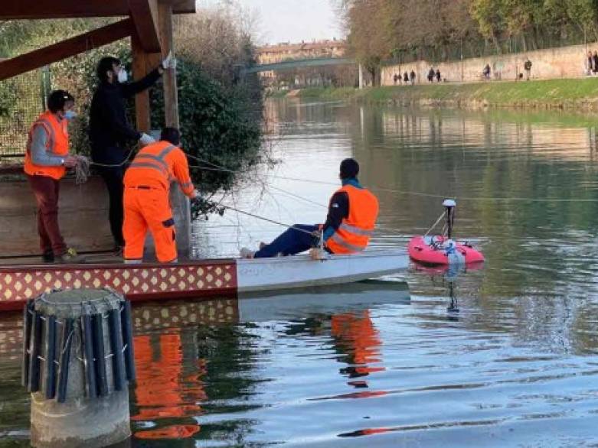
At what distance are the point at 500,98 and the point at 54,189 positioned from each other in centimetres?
5385

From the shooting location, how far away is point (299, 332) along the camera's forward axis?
10618 millimetres

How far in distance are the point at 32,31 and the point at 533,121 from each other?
78.9 feet

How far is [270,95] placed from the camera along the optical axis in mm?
36452

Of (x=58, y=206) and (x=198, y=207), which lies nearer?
(x=58, y=206)

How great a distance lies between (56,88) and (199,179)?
2476 millimetres

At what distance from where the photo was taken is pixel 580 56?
61064mm

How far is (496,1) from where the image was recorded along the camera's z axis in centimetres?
7247

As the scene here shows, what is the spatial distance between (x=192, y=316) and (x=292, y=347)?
194 cm

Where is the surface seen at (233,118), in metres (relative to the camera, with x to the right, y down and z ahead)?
(-0.98, -1.59, 16.73)

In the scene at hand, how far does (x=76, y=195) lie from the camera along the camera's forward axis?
1378 centimetres

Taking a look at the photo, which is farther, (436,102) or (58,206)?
(436,102)

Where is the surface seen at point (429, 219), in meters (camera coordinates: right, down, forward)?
(2.15, -0.08, 18.33)

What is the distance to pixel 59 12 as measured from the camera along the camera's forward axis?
40.9 ft

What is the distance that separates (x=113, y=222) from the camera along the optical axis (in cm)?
1313

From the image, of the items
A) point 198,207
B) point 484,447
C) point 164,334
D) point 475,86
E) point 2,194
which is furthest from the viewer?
point 475,86

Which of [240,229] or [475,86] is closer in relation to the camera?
[240,229]

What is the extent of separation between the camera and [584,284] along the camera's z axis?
12345 mm

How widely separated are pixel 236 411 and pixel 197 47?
70.7 feet

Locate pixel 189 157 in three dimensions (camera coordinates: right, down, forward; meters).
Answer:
(-1.54, -0.94, 15.75)

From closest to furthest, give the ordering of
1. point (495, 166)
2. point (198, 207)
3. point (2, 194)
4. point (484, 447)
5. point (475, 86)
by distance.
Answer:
1. point (484, 447)
2. point (2, 194)
3. point (198, 207)
4. point (495, 166)
5. point (475, 86)

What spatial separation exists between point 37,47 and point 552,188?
1023 centimetres

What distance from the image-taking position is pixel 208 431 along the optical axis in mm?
7481
